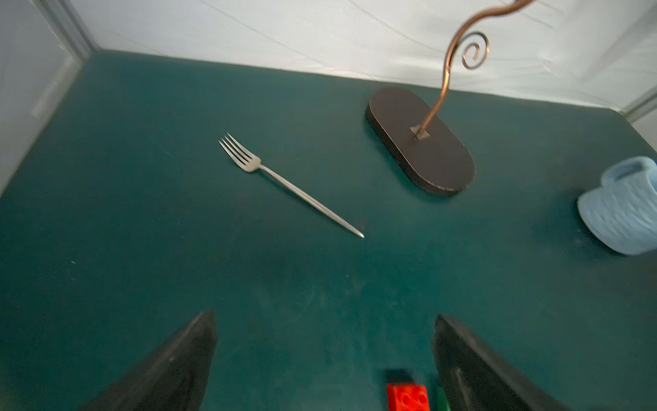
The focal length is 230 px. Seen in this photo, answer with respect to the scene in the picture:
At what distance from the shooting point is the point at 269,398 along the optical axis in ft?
0.69

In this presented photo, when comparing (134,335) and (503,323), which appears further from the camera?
(503,323)

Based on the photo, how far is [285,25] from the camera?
0.39m

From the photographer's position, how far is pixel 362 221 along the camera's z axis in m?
0.31

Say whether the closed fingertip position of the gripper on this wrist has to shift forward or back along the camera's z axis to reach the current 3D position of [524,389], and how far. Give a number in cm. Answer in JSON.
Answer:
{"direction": "back", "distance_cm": 3.5}

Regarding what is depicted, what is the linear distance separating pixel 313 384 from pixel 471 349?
195 millimetres

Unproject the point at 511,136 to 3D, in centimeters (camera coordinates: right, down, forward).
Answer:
(36.1, -11.6, 44.7)

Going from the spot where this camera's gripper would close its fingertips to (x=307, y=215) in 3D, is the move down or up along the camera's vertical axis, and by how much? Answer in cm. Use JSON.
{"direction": "up", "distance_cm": 3.1}

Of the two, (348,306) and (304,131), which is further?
(304,131)

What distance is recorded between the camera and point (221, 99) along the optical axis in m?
0.37

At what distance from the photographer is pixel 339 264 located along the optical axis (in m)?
0.28

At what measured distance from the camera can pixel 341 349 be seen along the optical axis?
0.24m

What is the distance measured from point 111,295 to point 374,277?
27.5cm

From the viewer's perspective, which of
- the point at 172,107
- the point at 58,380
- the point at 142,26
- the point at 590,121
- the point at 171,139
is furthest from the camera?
the point at 590,121

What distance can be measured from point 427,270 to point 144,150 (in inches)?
15.73

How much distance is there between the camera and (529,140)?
0.45m

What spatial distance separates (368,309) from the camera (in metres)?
0.26

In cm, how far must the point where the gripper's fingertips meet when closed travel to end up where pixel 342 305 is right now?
17.2

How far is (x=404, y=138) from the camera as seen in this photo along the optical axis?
370 mm

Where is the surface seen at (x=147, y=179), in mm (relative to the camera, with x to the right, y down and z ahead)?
(-225, -25, 290)

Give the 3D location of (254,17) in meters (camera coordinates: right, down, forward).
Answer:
(-0.118, -0.282, 0.380)

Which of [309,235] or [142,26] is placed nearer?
[309,235]

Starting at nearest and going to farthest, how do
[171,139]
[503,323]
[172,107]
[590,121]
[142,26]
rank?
[503,323] < [171,139] < [172,107] < [142,26] < [590,121]

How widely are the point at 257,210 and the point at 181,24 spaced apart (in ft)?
1.09

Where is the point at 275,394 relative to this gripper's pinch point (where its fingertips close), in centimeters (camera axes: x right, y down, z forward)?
(-4.6, 11.7, 11.6)

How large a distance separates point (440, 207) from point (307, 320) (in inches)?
9.37

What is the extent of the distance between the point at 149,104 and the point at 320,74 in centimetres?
29.0
